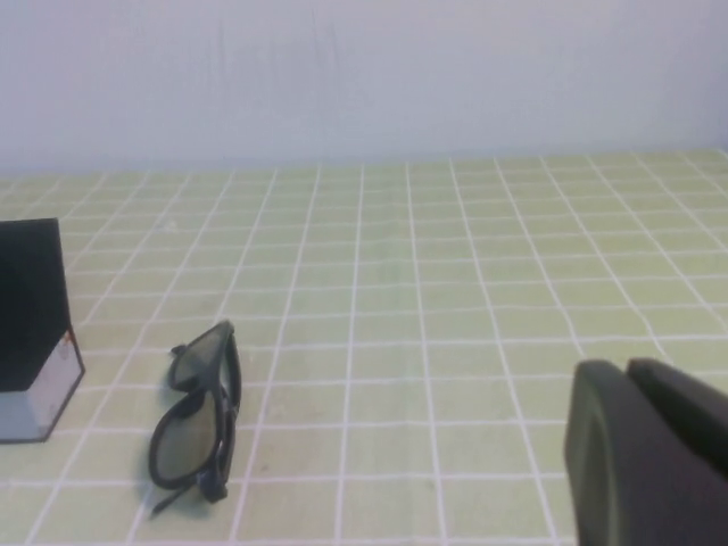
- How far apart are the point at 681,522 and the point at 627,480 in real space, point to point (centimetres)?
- It comes to 1.0 cm.
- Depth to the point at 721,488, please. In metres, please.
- It's roughly 0.076 m from the lens.
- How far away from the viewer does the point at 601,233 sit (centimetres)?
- 58.5 cm, roughly.
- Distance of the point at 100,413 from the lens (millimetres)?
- Depth: 415 mm.
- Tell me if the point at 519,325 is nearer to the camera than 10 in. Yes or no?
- no
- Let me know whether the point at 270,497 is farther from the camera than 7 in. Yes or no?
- yes
